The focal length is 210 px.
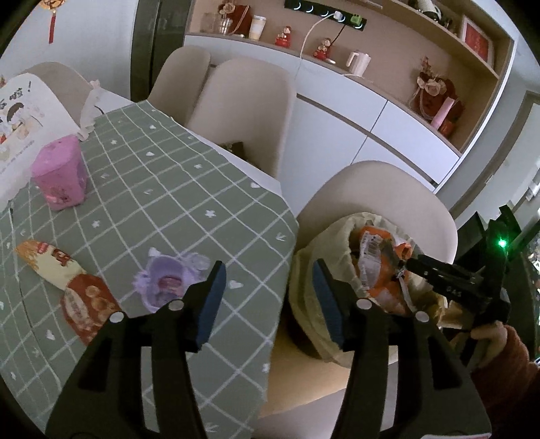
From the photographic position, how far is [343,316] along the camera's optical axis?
0.073 m

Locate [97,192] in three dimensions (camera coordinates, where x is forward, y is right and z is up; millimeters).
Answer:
(250, -274, 35)

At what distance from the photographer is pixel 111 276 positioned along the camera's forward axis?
7.45 inches

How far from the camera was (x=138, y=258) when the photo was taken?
0.711 feet

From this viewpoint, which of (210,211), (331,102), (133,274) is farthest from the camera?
(331,102)

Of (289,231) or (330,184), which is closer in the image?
(289,231)

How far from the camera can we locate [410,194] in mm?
331

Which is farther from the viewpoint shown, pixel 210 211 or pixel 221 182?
pixel 221 182

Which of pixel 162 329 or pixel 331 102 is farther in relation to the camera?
pixel 331 102

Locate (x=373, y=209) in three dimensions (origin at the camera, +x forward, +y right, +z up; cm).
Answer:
(34.4, 19.0, 0.9)

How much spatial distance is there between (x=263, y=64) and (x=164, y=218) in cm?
77.2

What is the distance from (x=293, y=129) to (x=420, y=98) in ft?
2.388

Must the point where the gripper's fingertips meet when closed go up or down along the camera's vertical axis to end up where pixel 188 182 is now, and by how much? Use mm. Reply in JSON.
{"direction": "up", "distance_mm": 87}

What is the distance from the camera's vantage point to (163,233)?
24.9 cm

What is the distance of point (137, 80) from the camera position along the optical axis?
1.301 metres

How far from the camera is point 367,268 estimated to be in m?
0.279

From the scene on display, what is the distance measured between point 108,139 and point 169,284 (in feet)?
1.224

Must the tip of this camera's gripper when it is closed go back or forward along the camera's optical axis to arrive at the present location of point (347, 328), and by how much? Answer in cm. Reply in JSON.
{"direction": "back", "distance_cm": 6.2}

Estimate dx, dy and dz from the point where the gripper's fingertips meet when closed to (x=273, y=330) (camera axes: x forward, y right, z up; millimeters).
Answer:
(82, 7, -98)

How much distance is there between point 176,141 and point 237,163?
0.454ft

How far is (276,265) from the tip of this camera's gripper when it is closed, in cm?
14.1

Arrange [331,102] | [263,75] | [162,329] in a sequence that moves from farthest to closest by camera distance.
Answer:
[331,102] → [263,75] → [162,329]

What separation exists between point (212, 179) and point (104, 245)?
7.97 inches

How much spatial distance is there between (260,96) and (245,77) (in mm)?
105

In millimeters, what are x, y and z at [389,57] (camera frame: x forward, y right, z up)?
(703, 631, 816)

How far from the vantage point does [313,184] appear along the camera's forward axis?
1.101 metres

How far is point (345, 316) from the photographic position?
0.238ft
